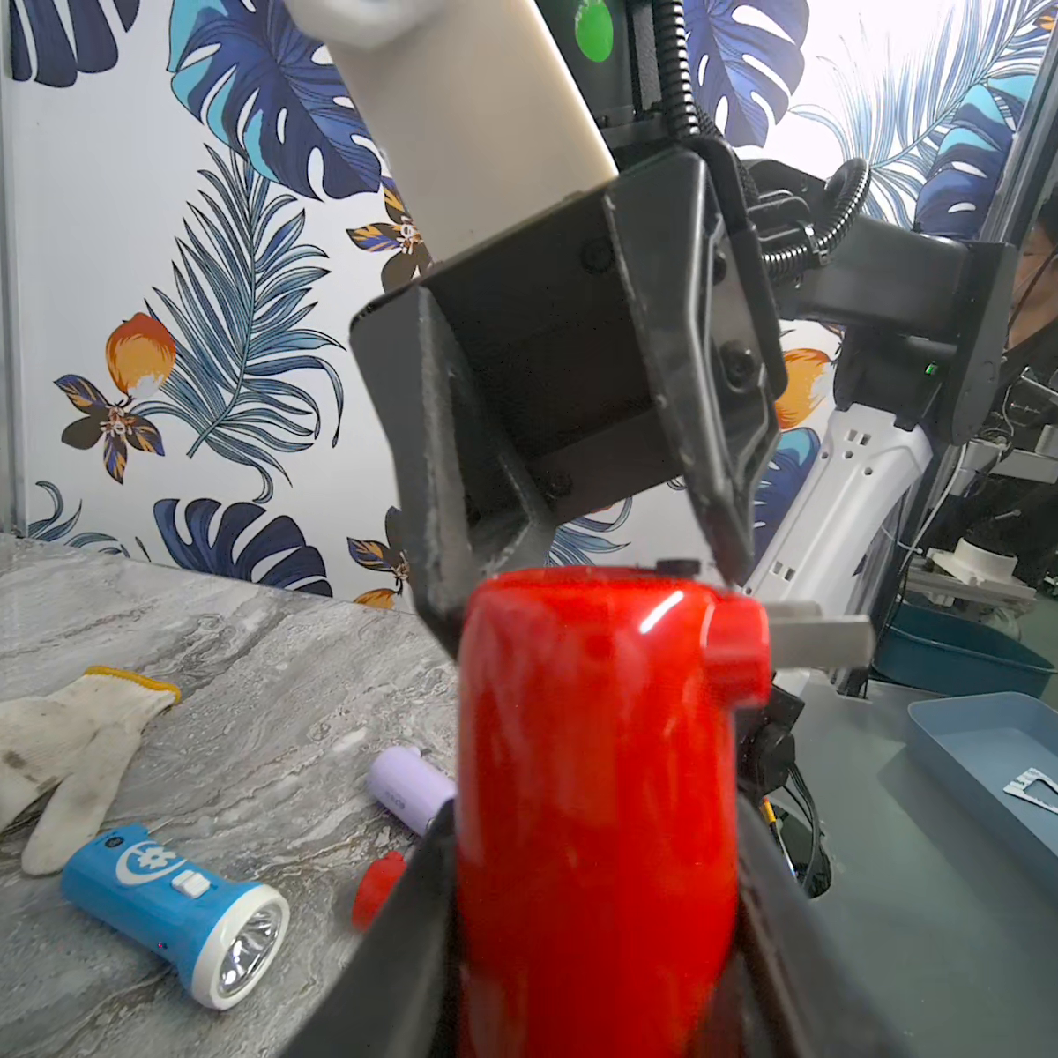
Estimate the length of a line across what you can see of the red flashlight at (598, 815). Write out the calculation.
Real size ≈ 3.3 cm
Opposite edges: (456, 810), (735, 820)
Size in pixels = √((735 − 456)² + (820 − 810)²) = 279 px
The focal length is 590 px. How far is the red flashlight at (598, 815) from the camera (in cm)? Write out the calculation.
Depth = focal length × real size / size in pixels = 590 × 3.3 / 279 = 7.0 cm
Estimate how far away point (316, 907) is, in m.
0.346
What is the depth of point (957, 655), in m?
0.744
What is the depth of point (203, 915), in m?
0.286
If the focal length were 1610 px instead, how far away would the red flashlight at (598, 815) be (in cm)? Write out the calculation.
Depth = focal length × real size / size in pixels = 1610 × 3.3 / 279 = 19.0 cm
